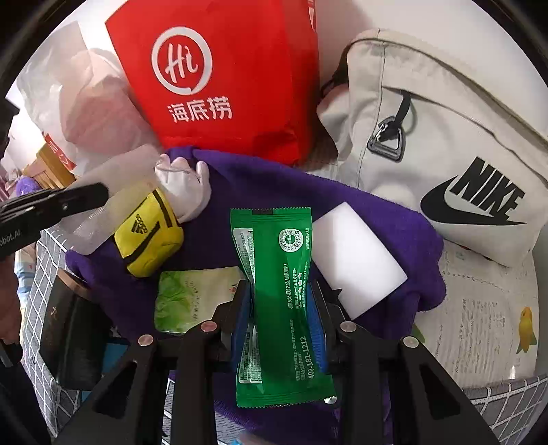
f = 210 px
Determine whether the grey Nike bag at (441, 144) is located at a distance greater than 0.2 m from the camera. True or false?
false

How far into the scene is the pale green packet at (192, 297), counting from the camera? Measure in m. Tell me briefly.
The pale green packet at (192, 297) sits about 0.148 m away.

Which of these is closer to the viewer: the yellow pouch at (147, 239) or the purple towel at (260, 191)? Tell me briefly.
Pretty sure it's the yellow pouch.

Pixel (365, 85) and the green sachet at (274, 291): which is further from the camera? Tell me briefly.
Pixel (365, 85) is deeper.

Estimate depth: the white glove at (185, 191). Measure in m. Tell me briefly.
It's 0.202 m away.

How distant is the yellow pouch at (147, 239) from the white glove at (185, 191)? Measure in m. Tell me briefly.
Somewhere around 0.063 m.

